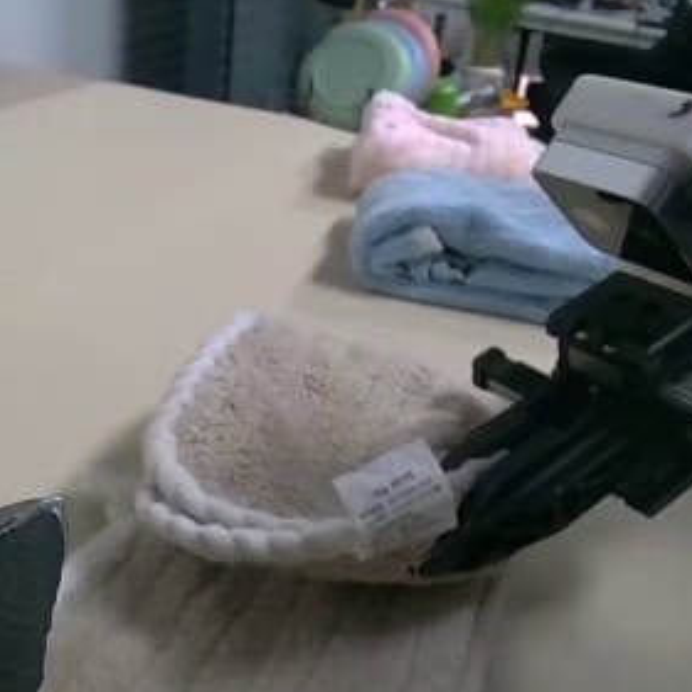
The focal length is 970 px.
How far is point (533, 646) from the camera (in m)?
0.261
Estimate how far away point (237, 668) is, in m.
0.235
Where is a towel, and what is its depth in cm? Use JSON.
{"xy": [469, 245], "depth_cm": 48.6}
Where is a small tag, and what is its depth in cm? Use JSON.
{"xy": [397, 498], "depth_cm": 24.8}
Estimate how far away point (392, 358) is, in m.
0.341
